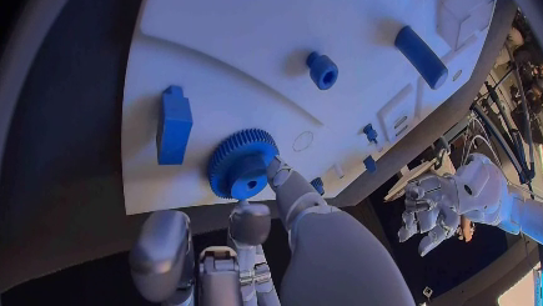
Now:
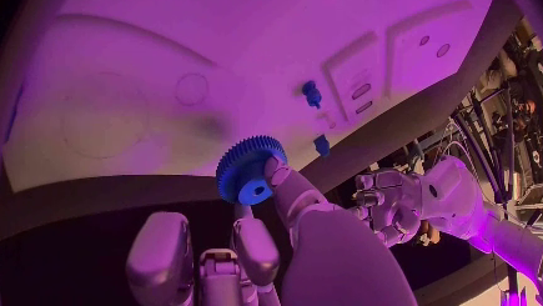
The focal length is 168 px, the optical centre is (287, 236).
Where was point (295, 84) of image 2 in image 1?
[359, 128]
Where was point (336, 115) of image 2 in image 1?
[382, 141]
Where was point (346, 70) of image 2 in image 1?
[392, 113]
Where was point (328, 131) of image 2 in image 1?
[376, 153]
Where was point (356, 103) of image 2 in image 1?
[396, 130]
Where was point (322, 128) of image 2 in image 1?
[371, 151]
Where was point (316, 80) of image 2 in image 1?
[372, 122]
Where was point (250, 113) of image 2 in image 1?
[329, 151]
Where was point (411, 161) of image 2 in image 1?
[438, 155]
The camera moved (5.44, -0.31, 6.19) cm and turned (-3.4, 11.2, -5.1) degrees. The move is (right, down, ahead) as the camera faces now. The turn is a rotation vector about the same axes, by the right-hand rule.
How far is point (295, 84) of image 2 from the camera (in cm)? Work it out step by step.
Match in image 1: (359, 128)
Lens distortion: too large to triangulate
Depth by eye ≈ 12.2 cm
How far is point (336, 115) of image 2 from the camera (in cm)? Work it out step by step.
Match in image 1: (382, 141)
Lens distortion: too large to triangulate
Depth by eye ≈ 19.2 cm
